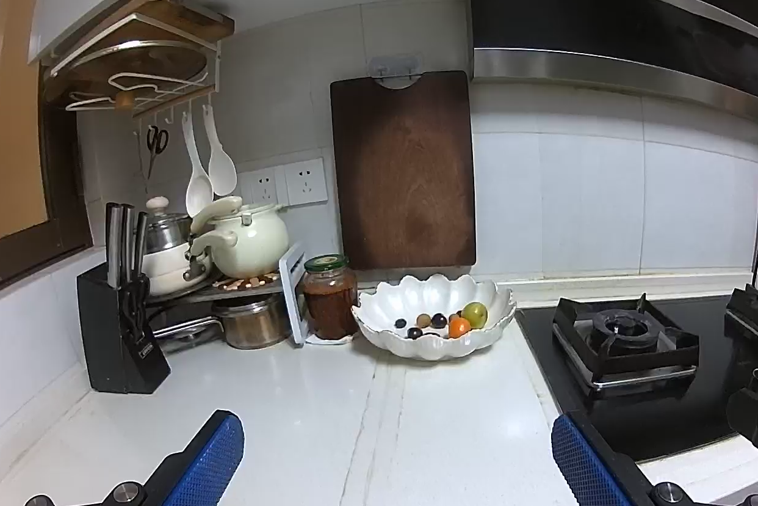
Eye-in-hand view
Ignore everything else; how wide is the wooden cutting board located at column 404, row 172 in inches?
10.5
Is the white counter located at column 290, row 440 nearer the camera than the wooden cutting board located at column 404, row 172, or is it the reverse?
white counter
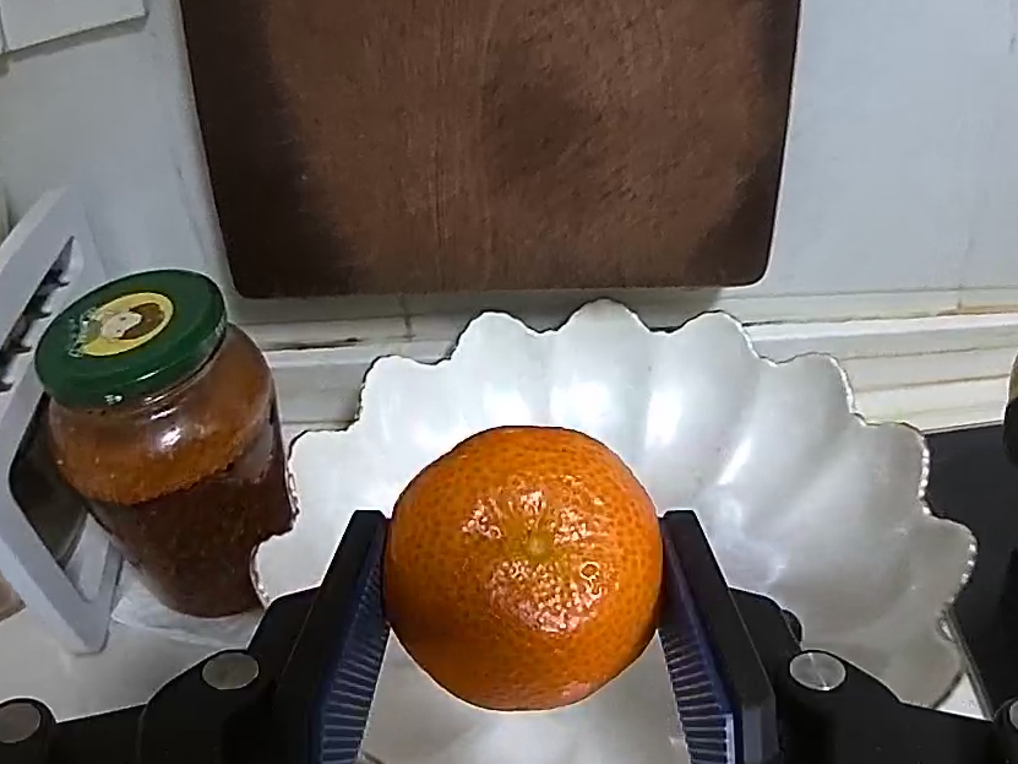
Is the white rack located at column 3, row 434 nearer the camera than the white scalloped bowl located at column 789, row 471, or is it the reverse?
white rack
